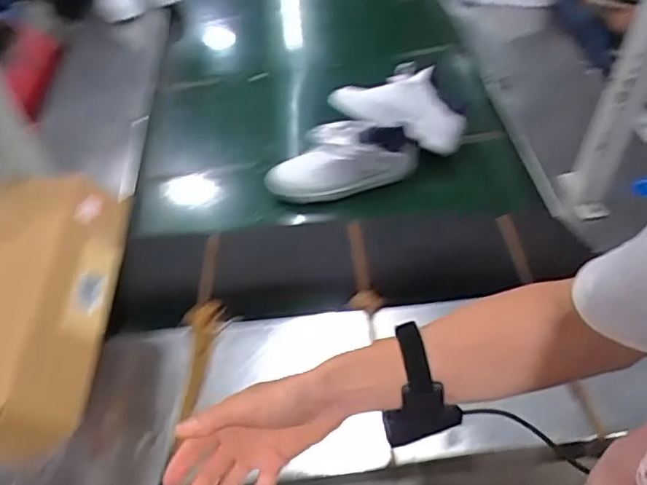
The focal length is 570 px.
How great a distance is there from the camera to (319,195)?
1.071 meters

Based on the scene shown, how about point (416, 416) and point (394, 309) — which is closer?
point (416, 416)

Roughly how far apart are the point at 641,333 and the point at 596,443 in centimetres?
39.3

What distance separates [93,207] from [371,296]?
0.426 meters

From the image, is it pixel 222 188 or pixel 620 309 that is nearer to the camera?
pixel 620 309

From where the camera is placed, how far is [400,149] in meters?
1.053

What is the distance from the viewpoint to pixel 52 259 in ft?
2.494

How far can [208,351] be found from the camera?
0.825 metres

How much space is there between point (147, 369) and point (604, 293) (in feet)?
2.150

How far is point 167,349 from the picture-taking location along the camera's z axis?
85.4cm

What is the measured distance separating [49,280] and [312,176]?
1.577 ft

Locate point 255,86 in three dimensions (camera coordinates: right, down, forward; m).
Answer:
(-0.164, -0.377, 1.375)

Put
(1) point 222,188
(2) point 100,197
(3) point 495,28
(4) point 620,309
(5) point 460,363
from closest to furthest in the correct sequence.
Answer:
1. (4) point 620,309
2. (5) point 460,363
3. (2) point 100,197
4. (1) point 222,188
5. (3) point 495,28

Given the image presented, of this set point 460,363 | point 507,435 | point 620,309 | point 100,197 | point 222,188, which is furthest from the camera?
point 222,188

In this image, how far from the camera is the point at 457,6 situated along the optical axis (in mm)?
1466

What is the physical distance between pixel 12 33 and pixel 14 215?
97.4cm

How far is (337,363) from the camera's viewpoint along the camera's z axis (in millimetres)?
486

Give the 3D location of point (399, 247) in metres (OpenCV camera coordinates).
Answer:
(0.119, 0.009, 0.887)

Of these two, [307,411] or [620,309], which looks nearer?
[620,309]

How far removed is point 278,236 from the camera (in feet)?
3.042

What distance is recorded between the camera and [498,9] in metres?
1.433

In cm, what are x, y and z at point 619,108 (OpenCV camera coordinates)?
(42.8, -19.3, 82.4)

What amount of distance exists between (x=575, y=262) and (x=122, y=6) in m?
1.306
